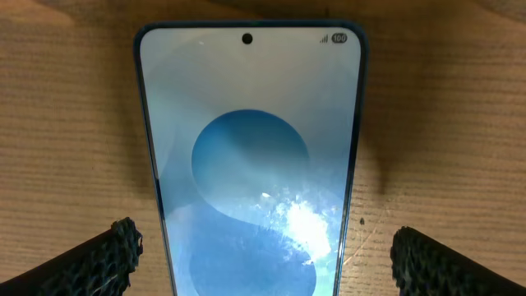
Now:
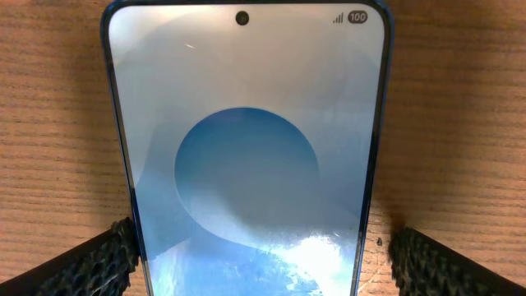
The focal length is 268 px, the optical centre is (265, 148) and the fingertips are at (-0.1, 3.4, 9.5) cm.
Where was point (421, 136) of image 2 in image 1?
[395, 133]
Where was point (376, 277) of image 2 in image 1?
[360, 251]
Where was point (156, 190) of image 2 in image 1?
[177, 179]
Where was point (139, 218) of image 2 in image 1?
[162, 204]
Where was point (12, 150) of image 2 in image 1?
[56, 143]
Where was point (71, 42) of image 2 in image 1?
[107, 56]
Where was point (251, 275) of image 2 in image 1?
[253, 247]
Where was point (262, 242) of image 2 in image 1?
[263, 220]
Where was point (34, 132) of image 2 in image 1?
[74, 129]
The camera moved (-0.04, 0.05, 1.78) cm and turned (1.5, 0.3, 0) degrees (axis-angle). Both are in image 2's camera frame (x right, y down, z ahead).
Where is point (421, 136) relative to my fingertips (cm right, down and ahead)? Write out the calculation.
Same point in image 1: (395, 133)
Lens distortion: small
With the camera's turn undone = (395, 133) rotated by (-1.5, -0.3, 0) degrees = (393, 140)
Shift in x = 393 - 421 = -28 px
Pixels from centre = 393 - 265 = 128 px
Depth = (focal length * move right - pixels from centre * move ahead) / shift = (268 * (-0.04) - 128 * 1.78) / (-28) = (-10.72 - 227.84) / (-28) = -238.56 / (-28) = 8.5 cm
Right of the camera = (x - centre x) * depth / focal length = (421 - 265) * 8.5 / 268 = 4.9 cm
Down from the camera = (y - centre y) * depth / focal length = (136 - 148) * 8.5 / 268 = -0.4 cm
From the fingertips = (right, down, depth) - fingertips = (4.9, -0.4, 8.5) - (-0.1, 3.4, 9.5) = (5.0, -3.8, -1.0) cm
Is that point where the fingertips would close? no
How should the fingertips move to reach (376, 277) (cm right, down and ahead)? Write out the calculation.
Same point in image 1: (360, 251)
Lens distortion: small
With the camera's turn undone = (360, 251) rotated by (-1.5, -0.3, 0) degrees = (359, 259)
Shift in y = 259 - 277 = -18 px
Pixels from centre = 259 - 148 = 111 px
Depth = (focal length * move down - pixels from centre * move ahead) / shift = (268 * 0.05 - 111 * 1.78) / (-18) = (13.4 - 197.58) / (-18) = -184.18 / (-18) = 10.2 cm
Right of the camera = (x - centre x) * depth / focal length = (376 - 265) * 10.2 / 268 = 4.2 cm
Down from the camera = (y - centre y) * depth / focal length = (277 - 148) * 10.2 / 268 = 4.9 cm
From the fingertips = (right, down, depth) - fingertips = (4.2, 4.9, 10.2) - (-0.1, 3.4, 9.5) = (4.3, 1.5, 0.7) cm
Is that point where the fingertips would close? maybe
